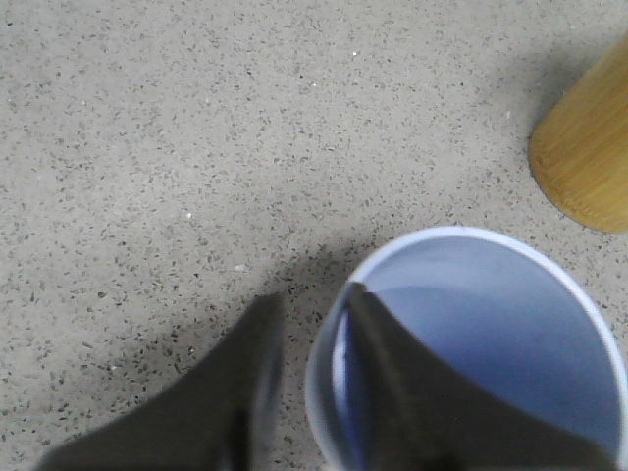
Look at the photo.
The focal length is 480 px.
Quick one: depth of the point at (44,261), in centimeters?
About 22.0 centimeters from the camera.
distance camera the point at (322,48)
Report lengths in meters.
It's about 0.293 meters away.
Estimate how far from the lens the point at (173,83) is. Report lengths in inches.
10.5 inches, roughly.
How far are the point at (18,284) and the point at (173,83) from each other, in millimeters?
Somewhere around 127 millimeters.
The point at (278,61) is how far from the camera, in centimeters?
About 28.4 centimeters from the camera.
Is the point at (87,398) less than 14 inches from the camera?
Yep.
